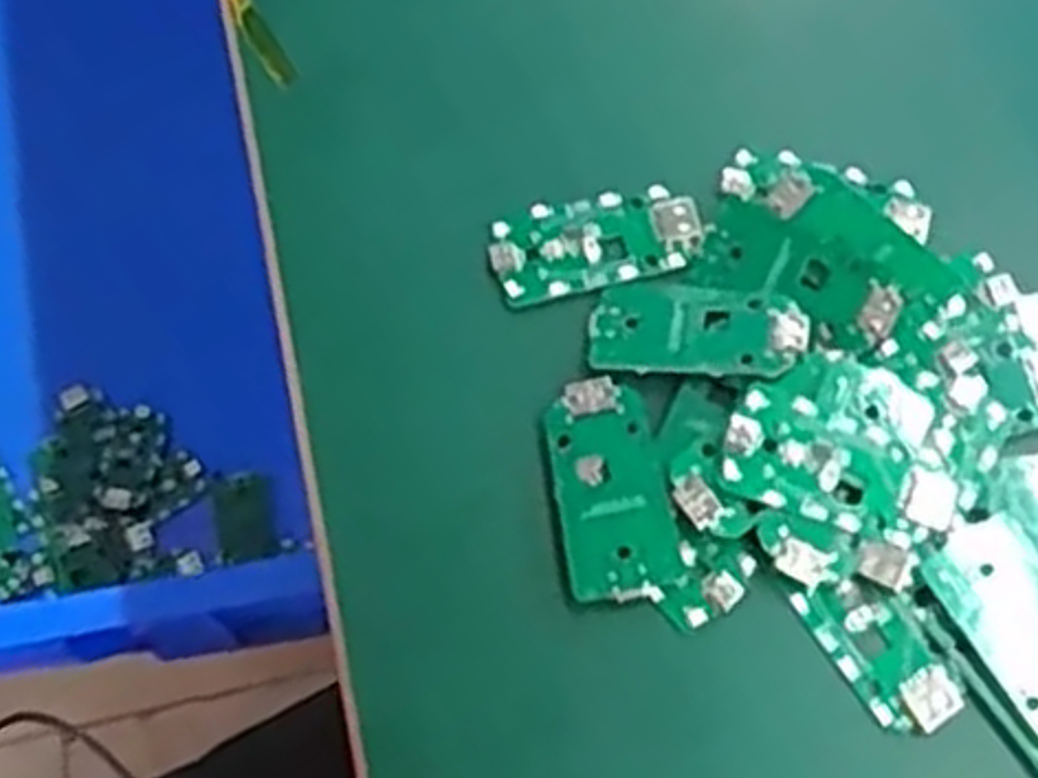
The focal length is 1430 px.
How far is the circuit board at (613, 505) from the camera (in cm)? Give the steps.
Endpoints: (592, 377), (630, 604)
Physical size ≈ 6.6 cm
Apparent size = √((630 − 592)² + (604 − 377)²) = 230 px
Depth = focal length × physical size ÷ apparent size = 1430 × 6.6 ÷ 230 = 41.0 cm
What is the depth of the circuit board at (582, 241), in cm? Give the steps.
Endpoints: (488, 268), (704, 219)
Physical size ≈ 6.9 cm
Apparent size = √((704 − 488)² + (268 − 219)²) = 221 px
Depth = focal length × physical size ÷ apparent size = 1430 × 6.9 ÷ 221 = 44.6 cm
